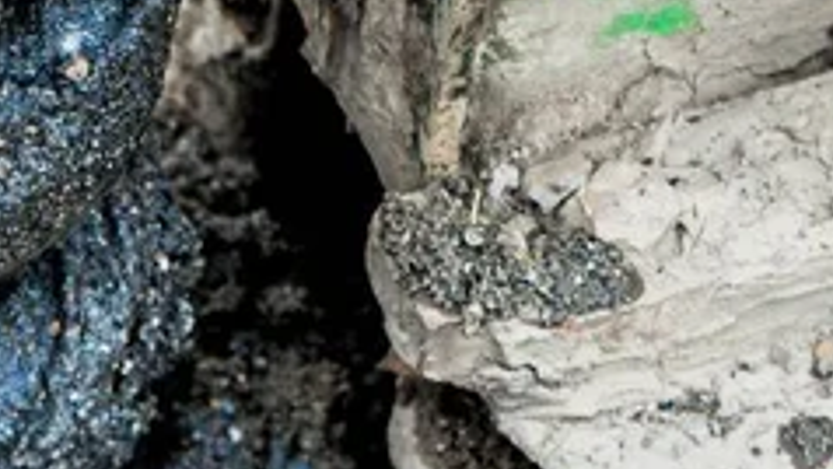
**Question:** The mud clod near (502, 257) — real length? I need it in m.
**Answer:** around 0.062m

